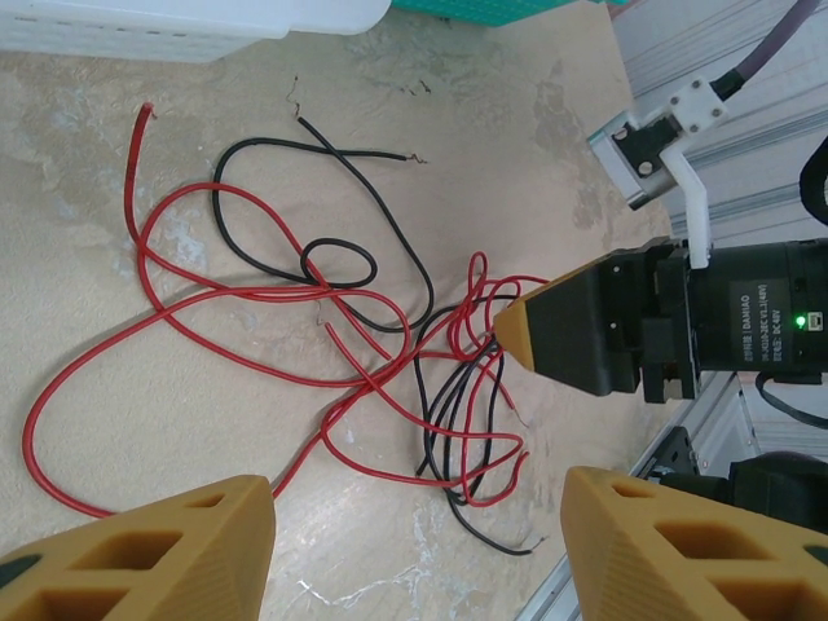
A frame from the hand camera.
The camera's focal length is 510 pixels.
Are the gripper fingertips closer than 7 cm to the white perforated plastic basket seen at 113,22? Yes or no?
No
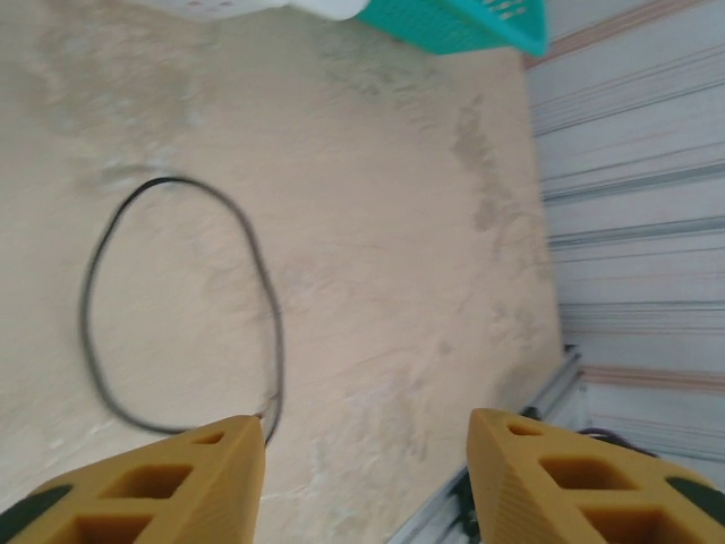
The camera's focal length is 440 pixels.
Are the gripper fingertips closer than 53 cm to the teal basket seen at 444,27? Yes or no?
Yes
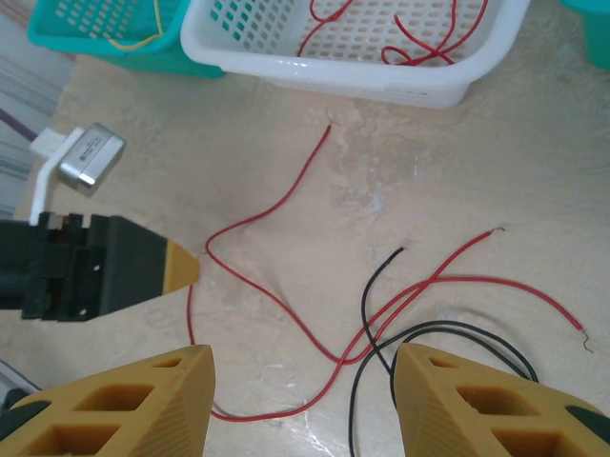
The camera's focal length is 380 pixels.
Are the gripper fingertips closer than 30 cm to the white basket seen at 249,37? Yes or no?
No
